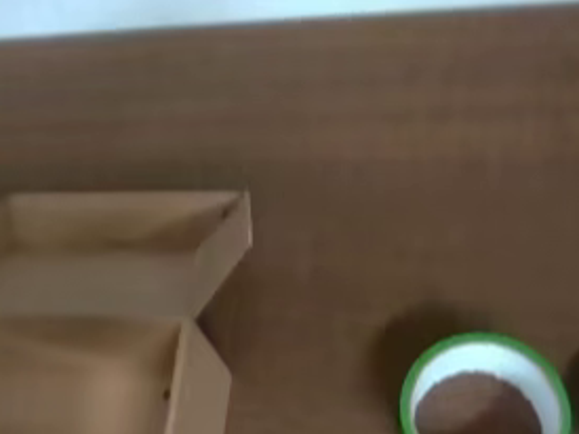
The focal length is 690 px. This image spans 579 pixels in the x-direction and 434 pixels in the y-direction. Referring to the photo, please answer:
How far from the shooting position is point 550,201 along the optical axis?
1.612ft

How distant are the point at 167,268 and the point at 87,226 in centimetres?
9.2

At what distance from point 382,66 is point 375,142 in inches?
3.03

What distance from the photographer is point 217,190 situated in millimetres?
542

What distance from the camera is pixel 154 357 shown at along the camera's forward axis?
42.6 cm

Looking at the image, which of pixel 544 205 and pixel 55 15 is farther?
pixel 55 15

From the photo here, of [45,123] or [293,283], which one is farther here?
[45,123]

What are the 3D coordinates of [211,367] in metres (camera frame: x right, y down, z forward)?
(-0.048, 0.092, 0.412)

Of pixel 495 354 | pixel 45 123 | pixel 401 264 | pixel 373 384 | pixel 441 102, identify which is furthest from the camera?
pixel 45 123

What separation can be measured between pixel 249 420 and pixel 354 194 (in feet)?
0.607

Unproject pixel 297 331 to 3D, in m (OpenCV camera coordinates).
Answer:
(0.005, 0.079, 0.470)

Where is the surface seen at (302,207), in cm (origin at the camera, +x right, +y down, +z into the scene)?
(0.9, -0.7, 52.2)

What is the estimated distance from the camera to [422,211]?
50.4 centimetres

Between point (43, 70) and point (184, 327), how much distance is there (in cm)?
38.3

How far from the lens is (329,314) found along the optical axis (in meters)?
0.473

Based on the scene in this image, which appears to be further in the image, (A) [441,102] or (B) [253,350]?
(A) [441,102]

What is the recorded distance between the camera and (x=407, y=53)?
58.5cm

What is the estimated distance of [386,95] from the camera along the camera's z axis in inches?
22.20

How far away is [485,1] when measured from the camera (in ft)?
1.945

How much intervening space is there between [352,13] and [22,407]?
16.74 inches

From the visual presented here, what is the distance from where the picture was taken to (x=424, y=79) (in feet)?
1.860

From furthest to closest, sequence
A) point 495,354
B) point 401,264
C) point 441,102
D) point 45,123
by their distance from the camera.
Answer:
1. point 45,123
2. point 441,102
3. point 401,264
4. point 495,354

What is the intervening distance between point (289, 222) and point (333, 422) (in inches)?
6.10
